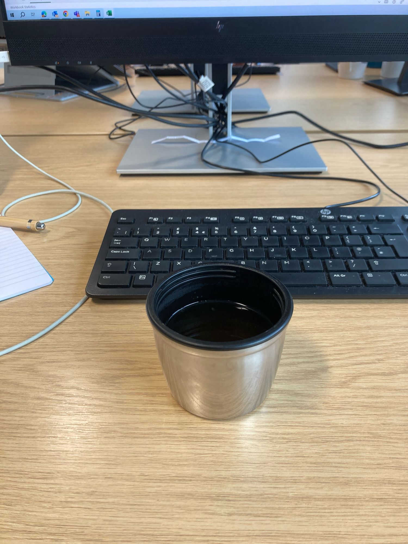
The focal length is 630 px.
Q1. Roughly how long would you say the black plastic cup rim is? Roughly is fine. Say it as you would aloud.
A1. Four inches

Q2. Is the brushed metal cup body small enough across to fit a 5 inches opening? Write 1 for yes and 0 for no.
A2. 1

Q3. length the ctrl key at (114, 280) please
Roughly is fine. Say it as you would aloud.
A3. One inch

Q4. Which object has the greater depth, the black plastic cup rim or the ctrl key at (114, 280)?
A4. The ctrl key

